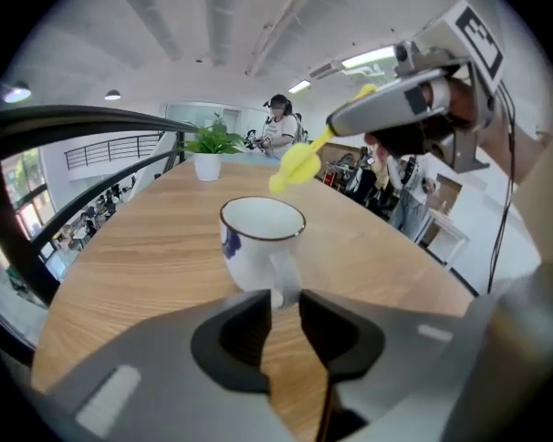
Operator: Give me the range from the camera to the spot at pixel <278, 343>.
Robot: About 11.3 cm.
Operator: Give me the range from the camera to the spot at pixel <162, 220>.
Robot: About 23.8 cm.
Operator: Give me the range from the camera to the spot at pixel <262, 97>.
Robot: About 403.1 cm.
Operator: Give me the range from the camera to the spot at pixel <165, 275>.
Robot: About 14.8 cm.
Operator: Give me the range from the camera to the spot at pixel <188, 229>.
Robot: About 23.3 cm.
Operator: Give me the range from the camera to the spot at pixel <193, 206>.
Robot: About 30.5 cm.
